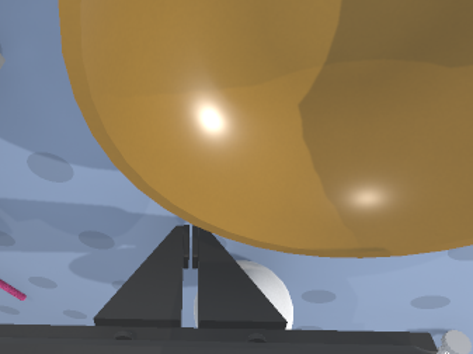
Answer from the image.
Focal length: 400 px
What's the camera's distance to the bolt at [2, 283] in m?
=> 0.218
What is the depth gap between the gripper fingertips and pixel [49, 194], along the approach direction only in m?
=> 0.008
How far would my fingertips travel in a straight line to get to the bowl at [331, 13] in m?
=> 0.090
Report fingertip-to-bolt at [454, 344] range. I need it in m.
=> 0.153
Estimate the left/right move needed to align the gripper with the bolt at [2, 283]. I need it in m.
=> left 0.102
